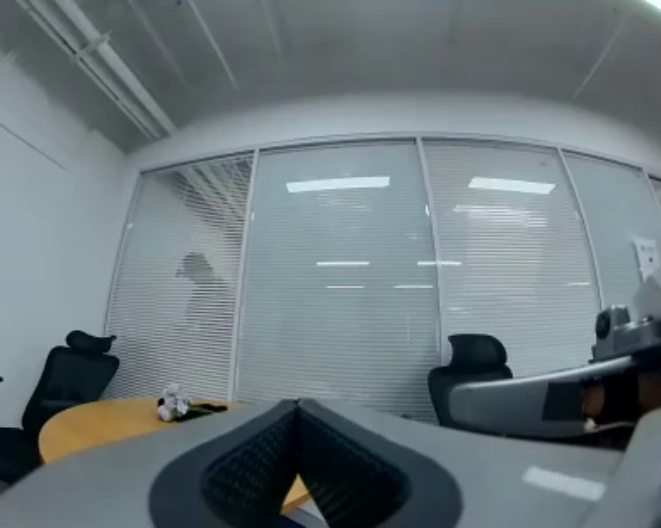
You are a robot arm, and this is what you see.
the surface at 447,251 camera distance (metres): 1.4
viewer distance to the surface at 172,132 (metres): 1.9
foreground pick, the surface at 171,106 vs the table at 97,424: table at 97,424
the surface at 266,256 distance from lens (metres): 1.5
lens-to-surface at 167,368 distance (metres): 1.3
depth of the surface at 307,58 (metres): 2.1
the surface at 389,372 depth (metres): 1.2
